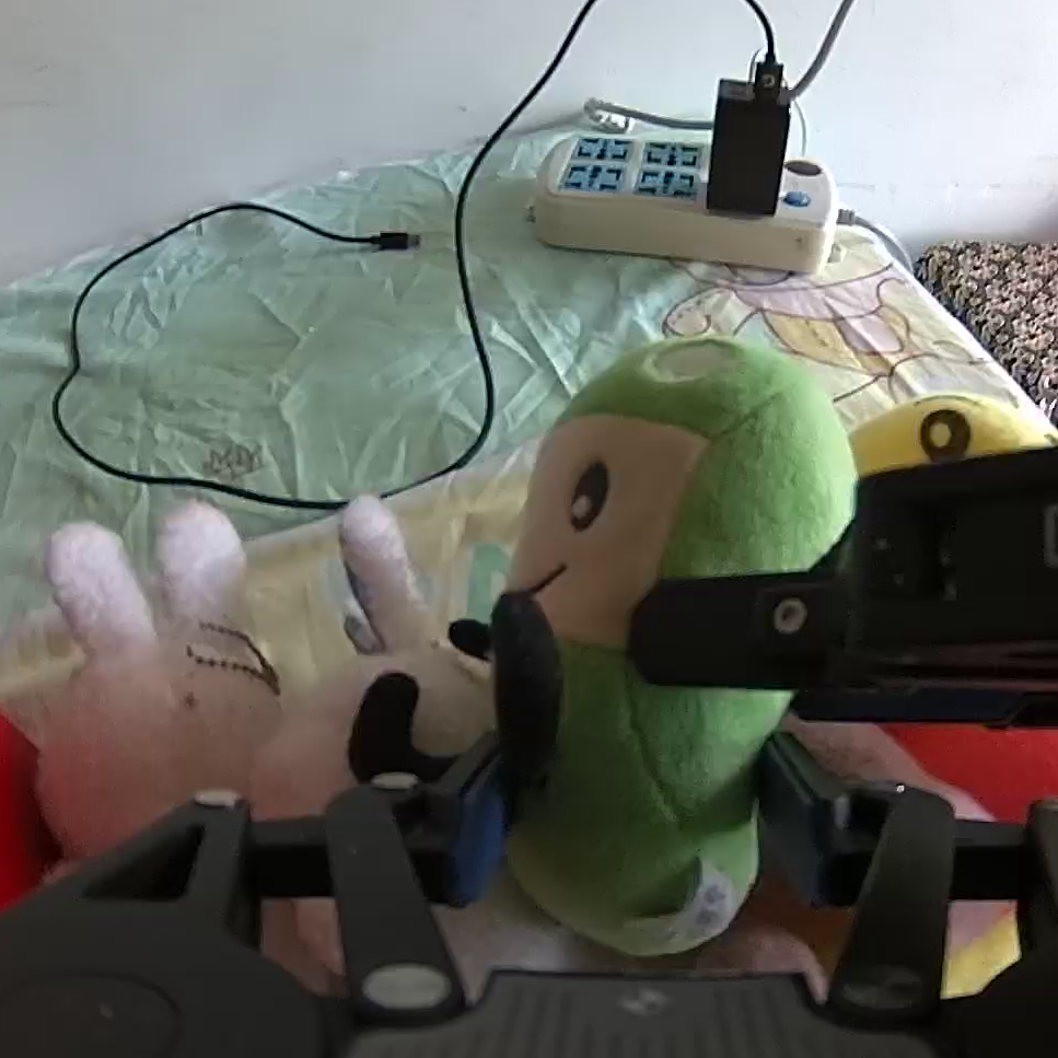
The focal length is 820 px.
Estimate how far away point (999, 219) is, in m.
0.74
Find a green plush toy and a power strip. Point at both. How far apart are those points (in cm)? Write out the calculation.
Green plush toy: at (699, 458), depth ~ 14.5 cm
Power strip: at (608, 192), depth ~ 40.5 cm
Difference across the image ~ 17.8 cm
Depth difference = 40.5 - 14.5 = 26.0 cm
Total distance = sqrt(difference across the image**2 + depth difference**2) = sqrt(17.8**2 + 26.0**2) = 31.5 cm
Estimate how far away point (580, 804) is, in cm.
14.0
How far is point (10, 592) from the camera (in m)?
0.27
